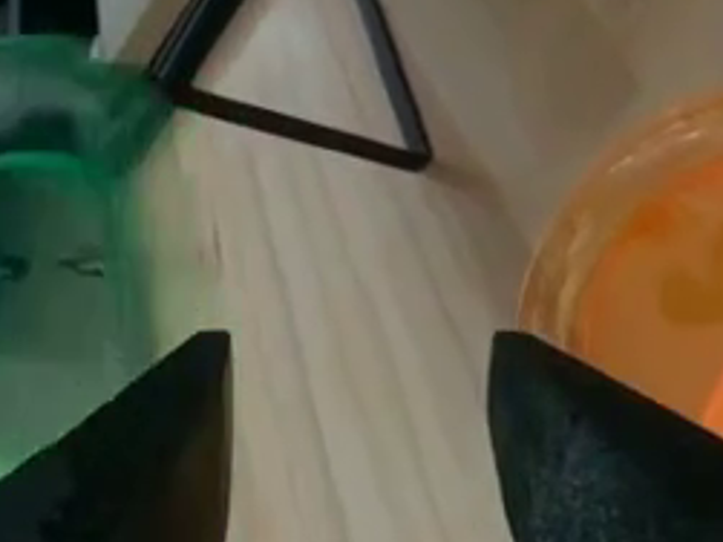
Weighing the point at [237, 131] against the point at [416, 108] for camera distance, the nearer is the point at [416, 108].
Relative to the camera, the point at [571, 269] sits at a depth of 13.1 in.
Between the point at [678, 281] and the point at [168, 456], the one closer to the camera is the point at [168, 456].
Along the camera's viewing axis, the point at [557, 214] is 13.0 in out.
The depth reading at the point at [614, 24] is 13.3 in.
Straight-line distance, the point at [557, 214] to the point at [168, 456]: 10.7 in.
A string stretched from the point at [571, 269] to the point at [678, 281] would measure 1.7 in.
